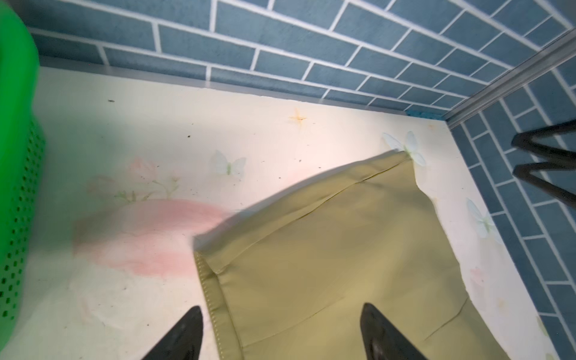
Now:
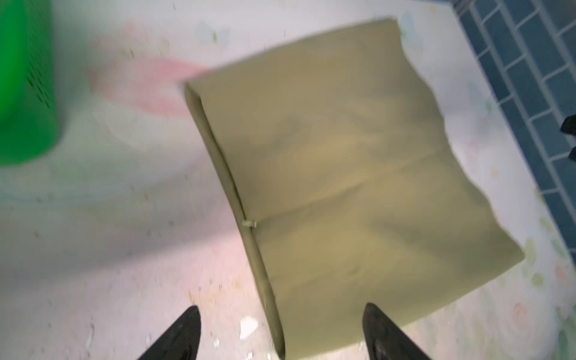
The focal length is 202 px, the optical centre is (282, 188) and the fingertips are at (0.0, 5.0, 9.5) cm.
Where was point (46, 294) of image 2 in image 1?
out of view
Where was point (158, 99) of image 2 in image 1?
[157, 256]
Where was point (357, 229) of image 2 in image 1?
out of view
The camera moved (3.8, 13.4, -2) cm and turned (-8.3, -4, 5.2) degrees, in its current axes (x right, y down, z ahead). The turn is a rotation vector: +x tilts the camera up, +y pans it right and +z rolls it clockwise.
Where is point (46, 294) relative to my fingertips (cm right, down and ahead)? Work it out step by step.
Same point in image 1: out of view, so can't triangulate
Depth by eye ≈ 16.7 cm
Right of the camera ≈ -19.7 cm
Down from the camera ≈ 8.2 cm
From the fingertips = (right, down, depth) - fingertips = (-19.7, 8.2, 16.7) - (0.0, 5.0, 9.5) = (-19.7, 3.2, 7.2) cm
Between the fingers? no
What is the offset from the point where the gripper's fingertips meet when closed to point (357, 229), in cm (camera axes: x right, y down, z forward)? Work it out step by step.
Same point in image 1: out of view, so can't triangulate
Depth by eye ≈ 25.8 cm
Right of the camera ≈ 9.5 cm
Down from the camera ≈ 4.9 cm
From the fingertips = (right, down, depth) - fingertips = (9.5, 4.9, 25.8) - (0.0, 5.0, 9.5) = (9.5, -0.1, 16.3) cm
Between the fingers? no
